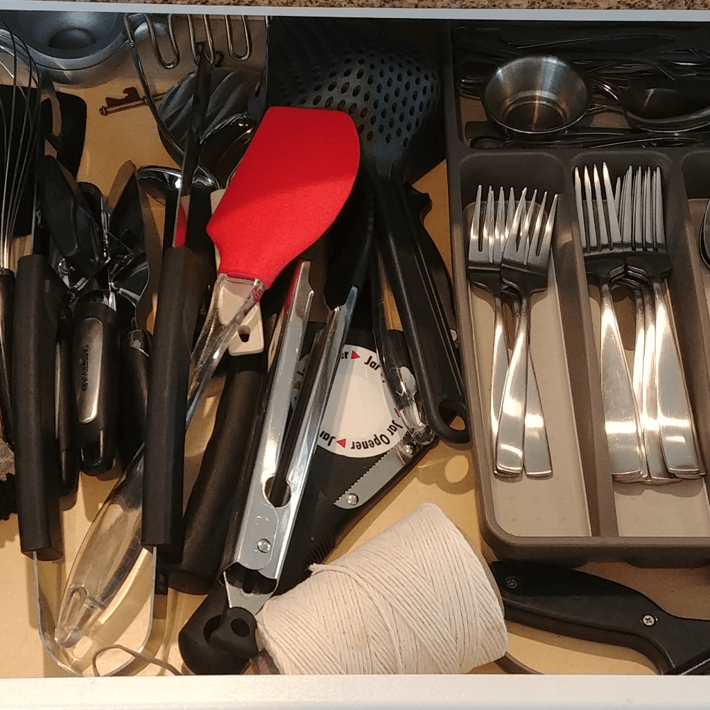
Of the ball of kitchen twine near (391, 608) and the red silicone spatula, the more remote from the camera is the red silicone spatula.
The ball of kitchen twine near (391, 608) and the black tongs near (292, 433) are 4.7 inches apart.
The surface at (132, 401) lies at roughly 26.9 inches from the camera.
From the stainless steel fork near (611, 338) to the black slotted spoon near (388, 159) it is 7.3 inches.
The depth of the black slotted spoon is 30.0 inches.
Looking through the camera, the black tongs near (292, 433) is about 26.3 inches away.
